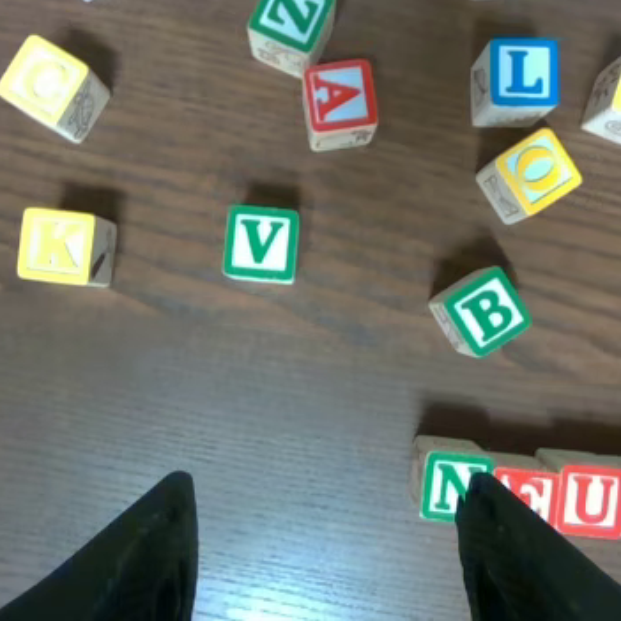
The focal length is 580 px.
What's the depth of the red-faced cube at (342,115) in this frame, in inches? around 10 inches
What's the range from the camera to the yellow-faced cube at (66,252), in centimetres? around 24 centimetres
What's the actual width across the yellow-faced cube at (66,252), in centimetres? around 4 centimetres
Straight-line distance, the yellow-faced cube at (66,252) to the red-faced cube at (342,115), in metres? around 0.13 metres
